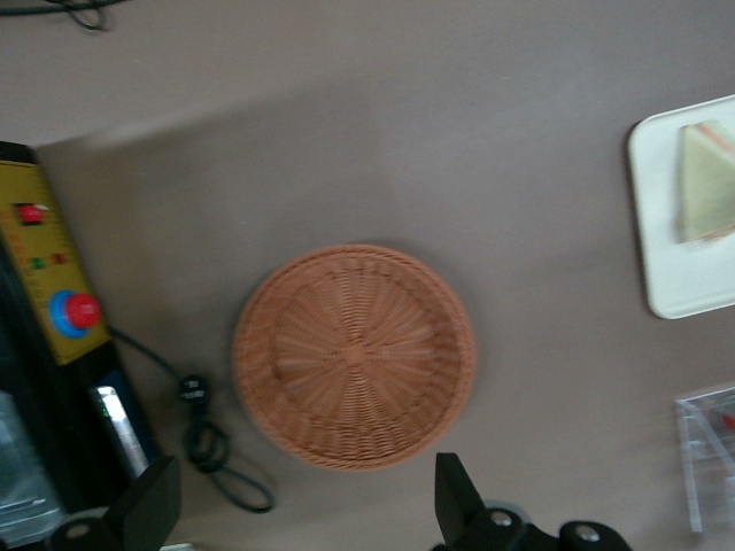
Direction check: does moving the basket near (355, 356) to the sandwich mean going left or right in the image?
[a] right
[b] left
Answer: a
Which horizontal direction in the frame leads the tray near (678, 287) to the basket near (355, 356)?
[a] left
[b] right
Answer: a
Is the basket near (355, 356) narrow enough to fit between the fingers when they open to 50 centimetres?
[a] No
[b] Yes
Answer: b
